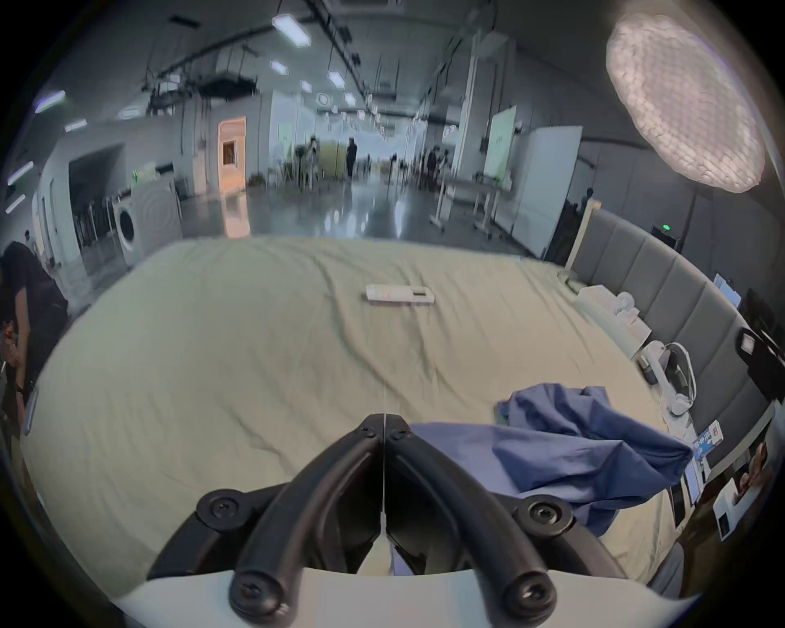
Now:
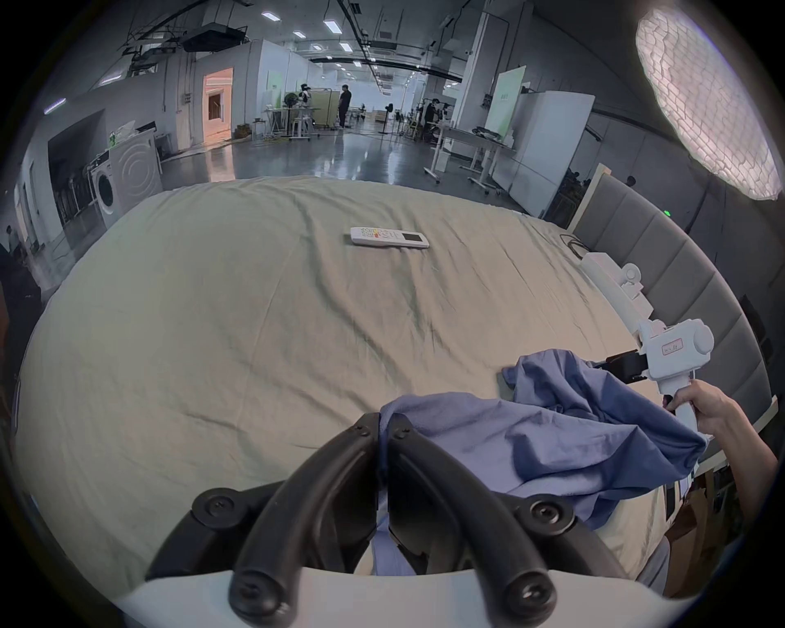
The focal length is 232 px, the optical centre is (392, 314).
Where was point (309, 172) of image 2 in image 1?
[320, 223]
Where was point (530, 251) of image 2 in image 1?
[526, 295]
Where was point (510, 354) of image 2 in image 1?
[504, 390]
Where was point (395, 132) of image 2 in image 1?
[400, 181]
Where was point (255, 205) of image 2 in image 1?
[279, 263]
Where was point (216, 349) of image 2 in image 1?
[258, 390]
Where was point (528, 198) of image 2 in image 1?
[529, 237]
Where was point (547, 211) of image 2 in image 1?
[548, 248]
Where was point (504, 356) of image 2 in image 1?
[499, 392]
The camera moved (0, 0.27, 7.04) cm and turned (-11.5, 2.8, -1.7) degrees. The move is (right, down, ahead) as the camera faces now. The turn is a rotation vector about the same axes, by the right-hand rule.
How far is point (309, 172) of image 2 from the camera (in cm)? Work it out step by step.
Match in image 1: (320, 223)
Lens distortion: too large to triangulate
Estimated depth ≈ 233.5 cm
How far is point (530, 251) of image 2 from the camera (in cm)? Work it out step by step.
Match in image 1: (526, 295)
Lens distortion: too large to triangulate
Estimated depth ≈ 56.3 cm
